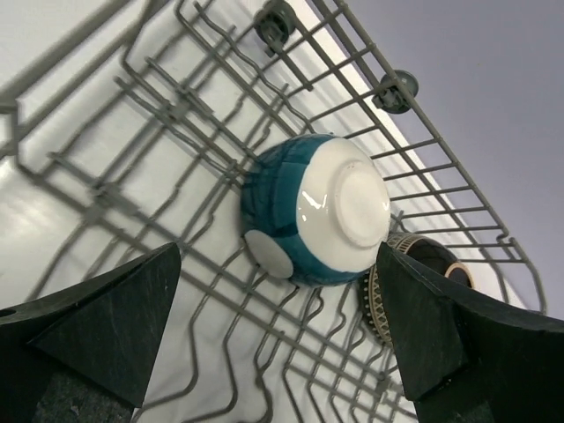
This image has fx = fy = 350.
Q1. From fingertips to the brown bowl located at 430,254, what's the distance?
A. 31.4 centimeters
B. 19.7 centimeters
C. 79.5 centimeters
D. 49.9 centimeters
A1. B.

